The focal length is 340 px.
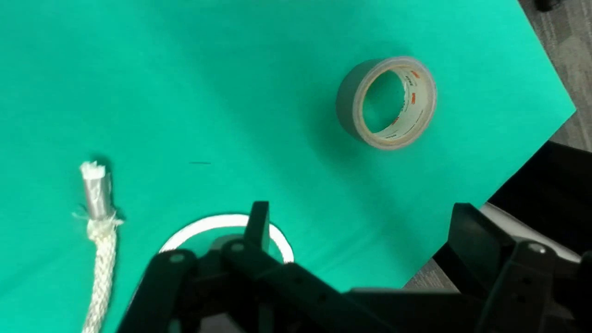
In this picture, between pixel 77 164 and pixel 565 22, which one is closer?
pixel 77 164

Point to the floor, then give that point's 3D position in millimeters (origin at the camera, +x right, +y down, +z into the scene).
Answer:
[573, 42], at (1189, -544, 1465)

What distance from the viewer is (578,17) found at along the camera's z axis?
1435 millimetres

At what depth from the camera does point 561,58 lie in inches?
58.09

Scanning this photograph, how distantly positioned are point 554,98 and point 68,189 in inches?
24.37

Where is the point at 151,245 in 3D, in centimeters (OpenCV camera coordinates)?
(-16.7, 8.8, 38.7)

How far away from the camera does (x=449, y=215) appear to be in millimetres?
494

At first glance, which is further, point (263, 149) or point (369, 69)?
point (263, 149)

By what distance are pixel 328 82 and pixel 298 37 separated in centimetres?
5.9

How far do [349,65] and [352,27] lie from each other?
40mm

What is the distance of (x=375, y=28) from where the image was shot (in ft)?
1.243

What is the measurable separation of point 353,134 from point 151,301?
1.059 feet

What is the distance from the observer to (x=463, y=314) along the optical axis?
8.7 centimetres

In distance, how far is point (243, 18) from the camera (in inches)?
13.54

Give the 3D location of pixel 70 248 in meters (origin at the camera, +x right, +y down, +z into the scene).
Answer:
(-0.244, 0.086, 0.364)

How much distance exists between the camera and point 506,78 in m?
0.443

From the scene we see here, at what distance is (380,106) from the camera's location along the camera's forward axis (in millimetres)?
409

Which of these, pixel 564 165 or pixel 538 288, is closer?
pixel 538 288
